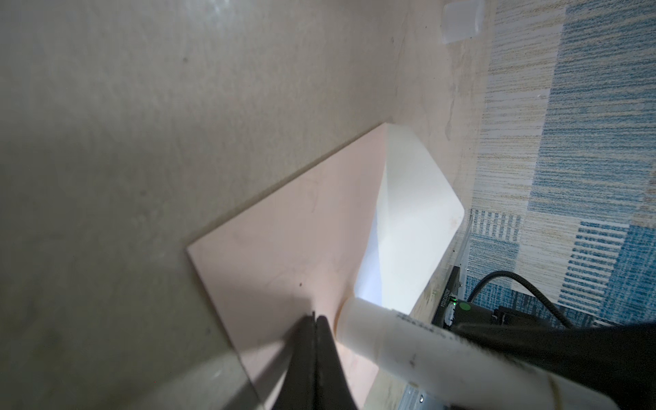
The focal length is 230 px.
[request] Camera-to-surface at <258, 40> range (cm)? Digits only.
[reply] 6.3
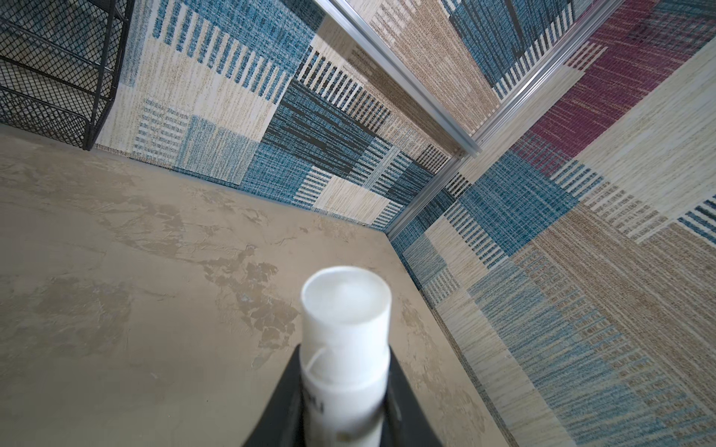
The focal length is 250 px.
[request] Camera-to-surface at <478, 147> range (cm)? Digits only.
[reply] 72.9
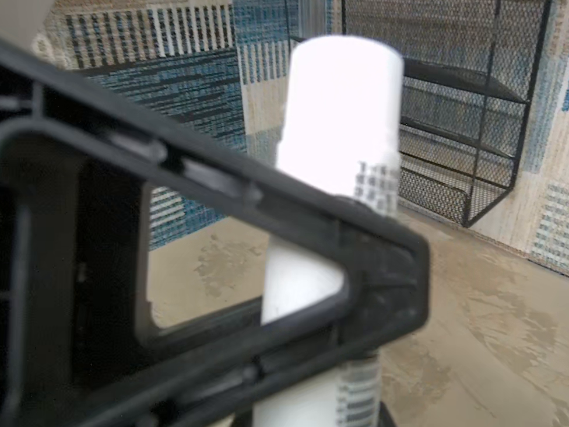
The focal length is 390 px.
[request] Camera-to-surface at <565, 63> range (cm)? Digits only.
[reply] 45.1
